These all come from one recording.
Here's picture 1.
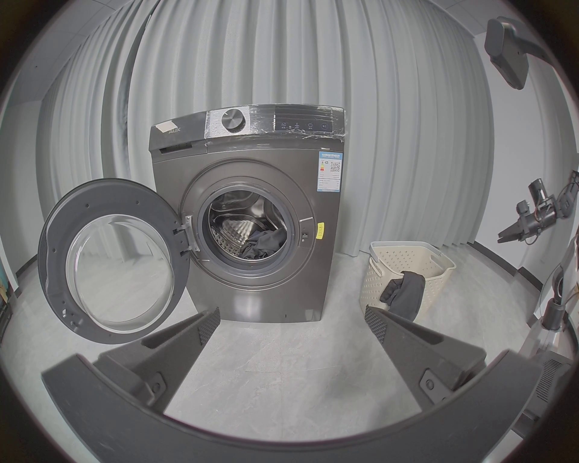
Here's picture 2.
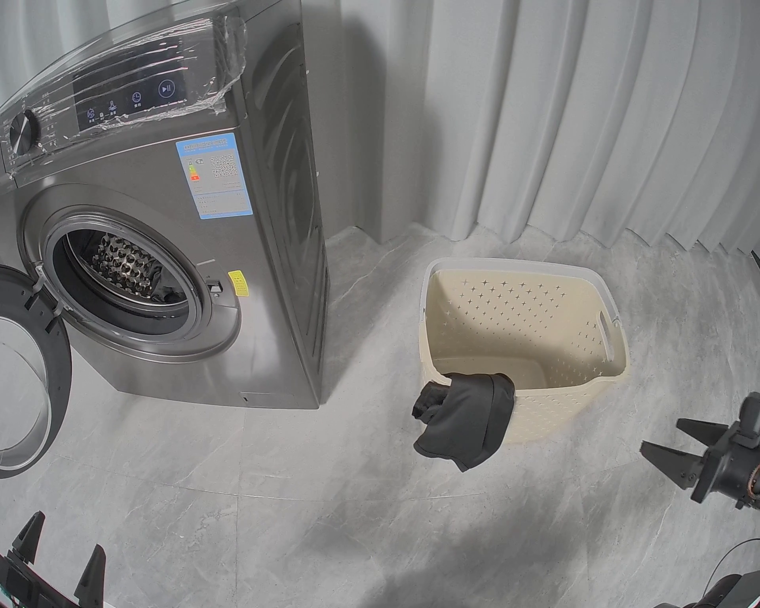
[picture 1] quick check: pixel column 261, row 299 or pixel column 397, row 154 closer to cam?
pixel column 261, row 299

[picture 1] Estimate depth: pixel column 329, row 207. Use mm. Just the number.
455

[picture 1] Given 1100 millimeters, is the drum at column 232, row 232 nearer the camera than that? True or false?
true

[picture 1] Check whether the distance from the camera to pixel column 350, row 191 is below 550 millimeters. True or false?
false

